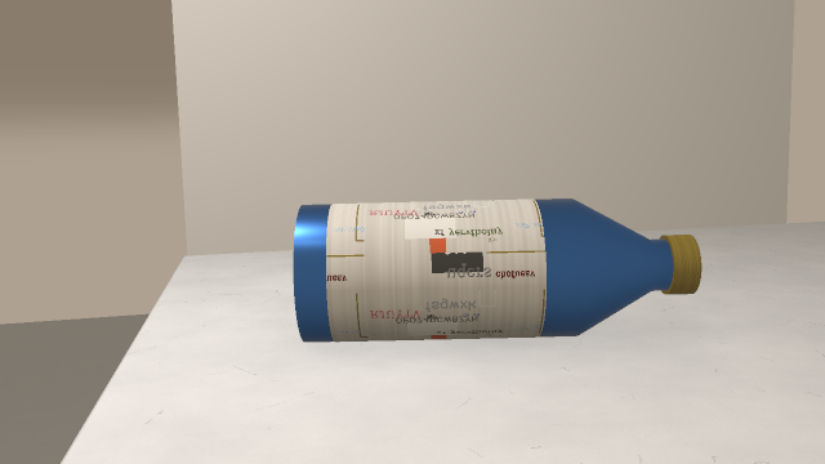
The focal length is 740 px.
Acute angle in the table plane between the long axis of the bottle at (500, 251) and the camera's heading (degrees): 90
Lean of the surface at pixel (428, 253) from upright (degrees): 23
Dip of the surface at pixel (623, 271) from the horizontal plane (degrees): 87
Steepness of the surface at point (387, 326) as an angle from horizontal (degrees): 50
